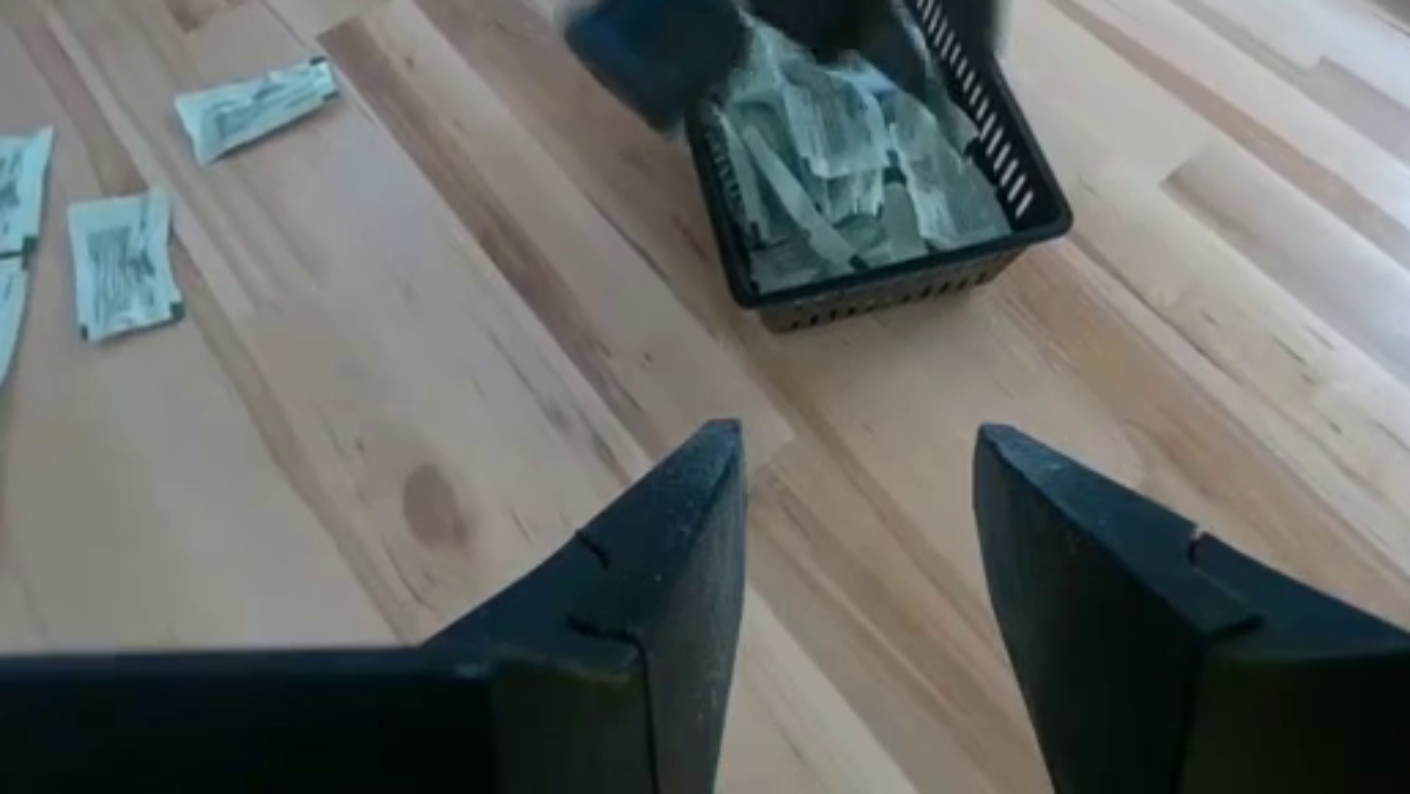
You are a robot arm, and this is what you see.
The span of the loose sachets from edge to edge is 3.5 cm.
